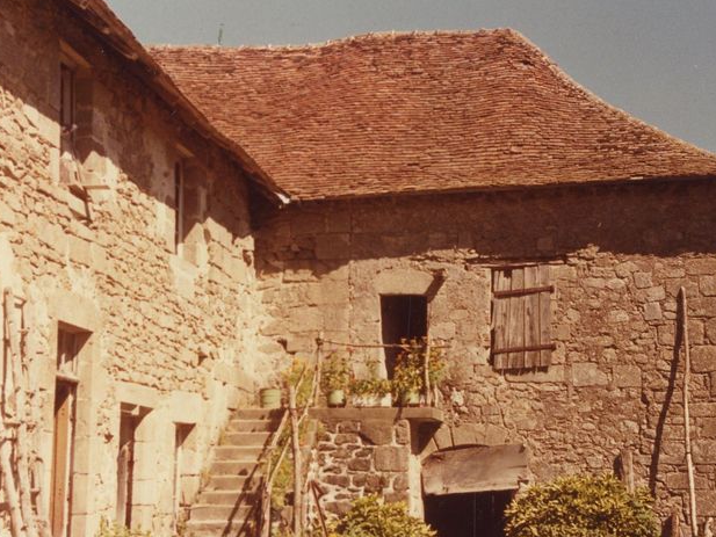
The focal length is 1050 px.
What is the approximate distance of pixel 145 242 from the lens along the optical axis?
36.4 ft

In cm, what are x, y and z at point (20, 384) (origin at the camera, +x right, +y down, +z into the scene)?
(-261, 90, 828)

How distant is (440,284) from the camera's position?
46.1ft

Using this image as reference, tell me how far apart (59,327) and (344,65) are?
8.85 m

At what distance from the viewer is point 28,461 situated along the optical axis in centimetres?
841

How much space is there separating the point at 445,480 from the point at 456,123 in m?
5.17

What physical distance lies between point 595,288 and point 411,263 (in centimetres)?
249

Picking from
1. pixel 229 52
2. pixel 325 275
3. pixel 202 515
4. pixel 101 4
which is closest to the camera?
pixel 101 4

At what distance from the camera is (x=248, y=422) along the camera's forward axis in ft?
44.0

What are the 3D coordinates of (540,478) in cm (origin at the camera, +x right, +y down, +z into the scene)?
(233, 269, 1327)

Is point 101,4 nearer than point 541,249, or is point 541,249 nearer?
point 101,4

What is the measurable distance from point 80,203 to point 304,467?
14.5 ft

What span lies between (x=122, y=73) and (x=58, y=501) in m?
4.16

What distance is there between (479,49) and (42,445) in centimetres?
1023

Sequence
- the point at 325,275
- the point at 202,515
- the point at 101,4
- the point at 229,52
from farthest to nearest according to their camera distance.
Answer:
1. the point at 229,52
2. the point at 325,275
3. the point at 202,515
4. the point at 101,4

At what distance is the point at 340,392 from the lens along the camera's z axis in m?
13.4

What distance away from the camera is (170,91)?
10.8 meters

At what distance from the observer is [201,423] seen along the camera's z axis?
12515 mm

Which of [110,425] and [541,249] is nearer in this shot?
[110,425]

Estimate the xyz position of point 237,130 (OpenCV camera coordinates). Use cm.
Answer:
(-183, -210, 1609)

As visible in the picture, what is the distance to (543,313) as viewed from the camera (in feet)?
44.5

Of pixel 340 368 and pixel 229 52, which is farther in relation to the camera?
pixel 229 52

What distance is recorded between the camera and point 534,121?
14.8m
